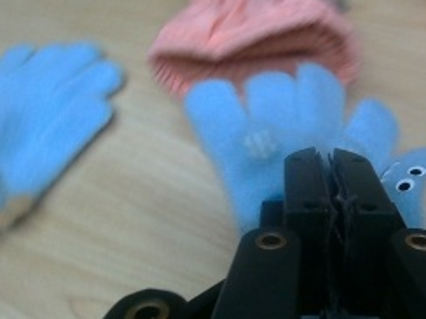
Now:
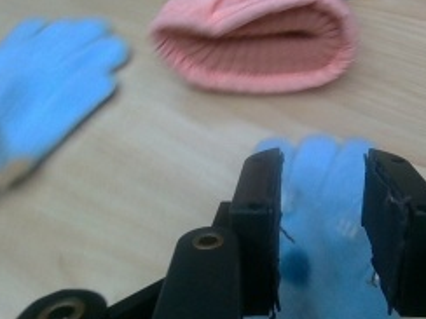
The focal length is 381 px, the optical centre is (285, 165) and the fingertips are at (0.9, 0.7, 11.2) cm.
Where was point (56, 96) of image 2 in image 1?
[53, 126]
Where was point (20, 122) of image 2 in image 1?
[16, 157]
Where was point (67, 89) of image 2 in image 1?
[63, 118]
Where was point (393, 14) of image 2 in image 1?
[389, 24]
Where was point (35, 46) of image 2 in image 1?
[26, 74]
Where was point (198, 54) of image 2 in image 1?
[197, 78]
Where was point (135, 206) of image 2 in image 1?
[139, 238]
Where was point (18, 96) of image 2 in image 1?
[12, 129]
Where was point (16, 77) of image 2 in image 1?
[9, 109]
